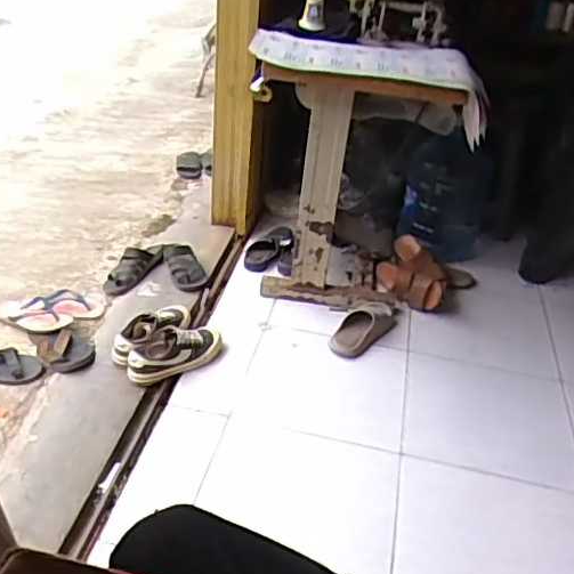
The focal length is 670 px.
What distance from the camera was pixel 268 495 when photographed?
138.9 cm

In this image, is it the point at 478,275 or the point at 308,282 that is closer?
the point at 308,282

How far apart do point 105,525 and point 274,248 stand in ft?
3.456

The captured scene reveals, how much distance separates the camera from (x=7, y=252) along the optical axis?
2.091 metres

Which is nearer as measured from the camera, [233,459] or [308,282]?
[233,459]

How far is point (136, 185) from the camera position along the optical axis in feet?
8.587

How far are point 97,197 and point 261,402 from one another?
1258mm

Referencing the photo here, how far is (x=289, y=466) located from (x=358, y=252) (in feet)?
2.636

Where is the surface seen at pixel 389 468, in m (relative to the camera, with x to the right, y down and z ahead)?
(0.221, 0.392, 1.467)

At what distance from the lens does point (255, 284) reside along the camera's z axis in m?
1.973

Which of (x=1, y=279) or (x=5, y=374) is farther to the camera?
(x=1, y=279)

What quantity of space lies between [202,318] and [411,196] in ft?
2.710

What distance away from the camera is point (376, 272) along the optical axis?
2037 millimetres

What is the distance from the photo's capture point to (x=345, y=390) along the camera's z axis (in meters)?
1.661

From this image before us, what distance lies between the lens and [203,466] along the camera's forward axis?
1.416 m

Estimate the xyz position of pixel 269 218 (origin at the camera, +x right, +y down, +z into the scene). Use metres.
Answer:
(-0.062, -0.246, 2.397)

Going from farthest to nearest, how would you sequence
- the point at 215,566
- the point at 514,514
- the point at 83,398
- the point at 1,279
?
1. the point at 1,279
2. the point at 83,398
3. the point at 514,514
4. the point at 215,566

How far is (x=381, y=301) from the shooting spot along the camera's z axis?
1917mm

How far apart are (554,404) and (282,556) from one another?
1.280 m

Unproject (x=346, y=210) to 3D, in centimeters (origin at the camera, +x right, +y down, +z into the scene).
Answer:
(18.3, -23.8, 209.0)

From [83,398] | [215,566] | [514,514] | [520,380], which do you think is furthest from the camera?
[520,380]

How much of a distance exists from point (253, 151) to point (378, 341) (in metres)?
0.703

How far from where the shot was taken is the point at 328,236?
5.925 feet
